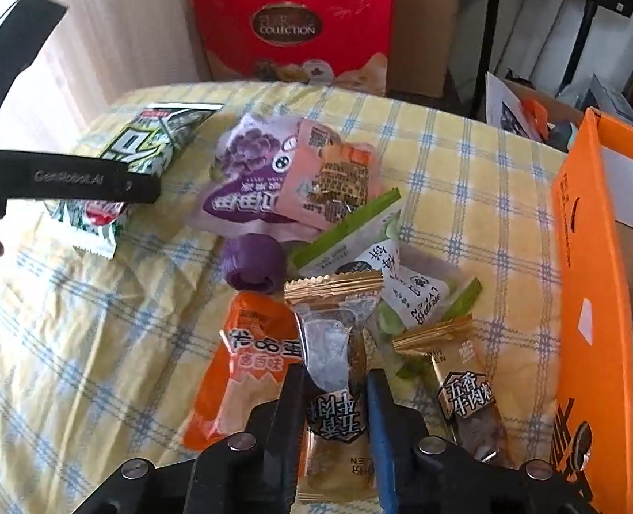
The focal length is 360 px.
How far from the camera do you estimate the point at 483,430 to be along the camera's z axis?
0.370 feet

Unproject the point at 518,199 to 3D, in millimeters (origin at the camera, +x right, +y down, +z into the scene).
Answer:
(133, -41, 207)

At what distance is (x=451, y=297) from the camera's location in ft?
0.529

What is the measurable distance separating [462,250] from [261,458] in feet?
0.513

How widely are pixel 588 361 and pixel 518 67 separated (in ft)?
3.085

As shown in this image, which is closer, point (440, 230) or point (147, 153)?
point (440, 230)

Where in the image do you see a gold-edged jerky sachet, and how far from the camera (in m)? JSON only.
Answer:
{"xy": [335, 408], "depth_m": 0.105}

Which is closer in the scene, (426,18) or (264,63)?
(426,18)

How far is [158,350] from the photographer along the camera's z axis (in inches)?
6.30

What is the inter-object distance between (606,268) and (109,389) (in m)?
0.230

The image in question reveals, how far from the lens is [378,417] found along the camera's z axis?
0.283 ft

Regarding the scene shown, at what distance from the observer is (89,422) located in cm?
13.7

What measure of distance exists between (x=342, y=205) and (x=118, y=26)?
0.393 meters

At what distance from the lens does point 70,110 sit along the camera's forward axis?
30.9 centimetres

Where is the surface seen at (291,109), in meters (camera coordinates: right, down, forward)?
(-0.021, -0.118, 0.266)

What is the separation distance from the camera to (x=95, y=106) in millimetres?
328

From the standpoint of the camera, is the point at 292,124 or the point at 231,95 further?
the point at 231,95

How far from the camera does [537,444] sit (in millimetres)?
122
